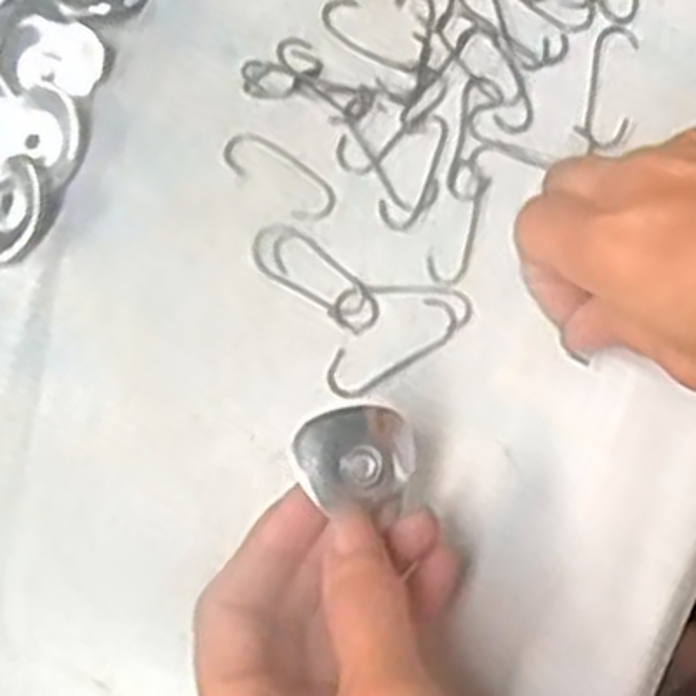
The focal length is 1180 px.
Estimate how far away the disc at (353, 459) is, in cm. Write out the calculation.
Opposite edges: (290, 452), (416, 452)
Physical size: about 3.3 cm
Apparent size = 416 - 290 = 126 px
Distance = focal length * physical size / apparent size = 1180 * 3.3 / 126 = 30.9 cm
